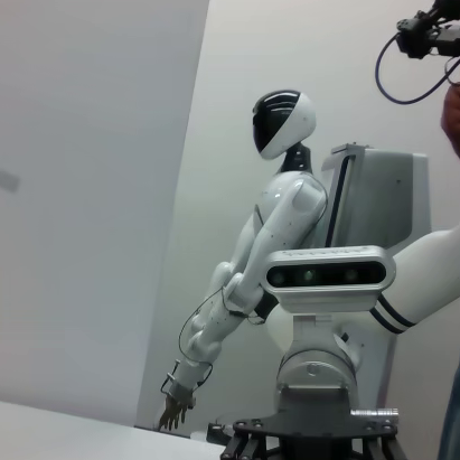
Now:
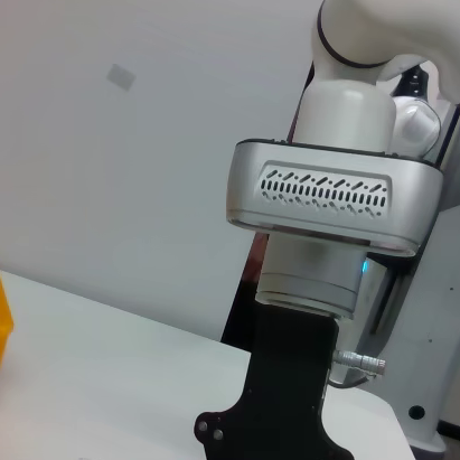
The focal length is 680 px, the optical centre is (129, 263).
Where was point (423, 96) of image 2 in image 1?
[308, 169]
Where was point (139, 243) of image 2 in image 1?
[42, 337]
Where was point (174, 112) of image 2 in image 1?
[61, 209]
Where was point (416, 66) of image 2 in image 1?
[297, 144]
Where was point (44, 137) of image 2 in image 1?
out of view
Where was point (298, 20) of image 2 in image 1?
[165, 117]
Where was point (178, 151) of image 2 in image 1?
[70, 245]
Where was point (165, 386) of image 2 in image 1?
out of view
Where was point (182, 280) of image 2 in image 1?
[89, 369]
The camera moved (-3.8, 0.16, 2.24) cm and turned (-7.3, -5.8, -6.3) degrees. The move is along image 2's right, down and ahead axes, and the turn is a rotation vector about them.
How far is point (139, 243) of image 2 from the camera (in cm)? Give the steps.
In image 1: (42, 337)
Lens distortion: small
With the camera's turn undone = (42, 337) rotated by (7.3, 5.8, 6.3) degrees = (109, 244)
Shift in x = 109 - 139 = -30 px
Pixels from centre = 109 - 129 = -20 px
Depth = (focal length * move right - pixels from centre * move ahead) / shift = (680 * (-3.8) - (-20) * 2.24) / (-30) = (-2584 - (-44.8)) / (-30) = -2539.2 / (-30) = 84.6 cm
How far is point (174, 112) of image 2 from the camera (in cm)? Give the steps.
In image 1: (61, 209)
Lens distortion: small
With the camera's turn undone = (61, 209) rotated by (7.3, 5.8, 6.3) degrees = (141, 118)
Shift in x = 141 - 174 = -33 px
Pixels from centre = 141 - 129 = 12 px
Depth = (focal length * move right - pixels from centre * move ahead) / shift = (680 * (-3.8) - 12 * 2.24) / (-33) = (-2584 - 26.88) / (-33) = -2610.88 / (-33) = 79.1 cm
